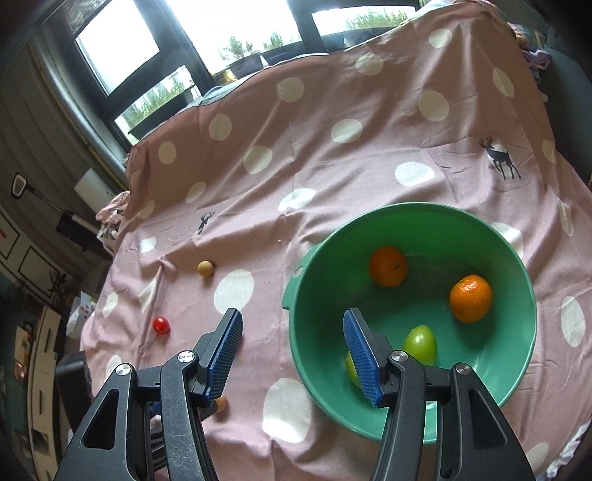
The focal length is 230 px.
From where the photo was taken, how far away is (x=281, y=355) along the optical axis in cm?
21.3

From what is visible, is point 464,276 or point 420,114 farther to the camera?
point 420,114

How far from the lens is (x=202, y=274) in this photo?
13.37 inches

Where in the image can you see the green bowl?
[492,237]

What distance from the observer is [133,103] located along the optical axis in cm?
84.9

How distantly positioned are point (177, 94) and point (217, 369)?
1.39 meters

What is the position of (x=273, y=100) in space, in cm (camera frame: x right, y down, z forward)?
(-5.0, -35.9, 44.5)

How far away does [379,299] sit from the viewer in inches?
8.95

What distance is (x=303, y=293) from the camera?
0.615ft

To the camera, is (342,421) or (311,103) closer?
(342,421)

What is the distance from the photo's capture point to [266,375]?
8.41 inches

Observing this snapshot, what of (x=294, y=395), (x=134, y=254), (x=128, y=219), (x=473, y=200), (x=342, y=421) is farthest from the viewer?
(x=128, y=219)

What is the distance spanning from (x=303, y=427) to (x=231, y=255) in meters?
0.26

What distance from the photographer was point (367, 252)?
227 millimetres

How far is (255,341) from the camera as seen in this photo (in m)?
0.25

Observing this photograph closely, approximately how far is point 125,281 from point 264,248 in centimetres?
37.0

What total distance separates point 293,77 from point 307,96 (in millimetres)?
67

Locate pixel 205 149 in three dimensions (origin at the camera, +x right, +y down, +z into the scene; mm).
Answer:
(-234, -274, 520)
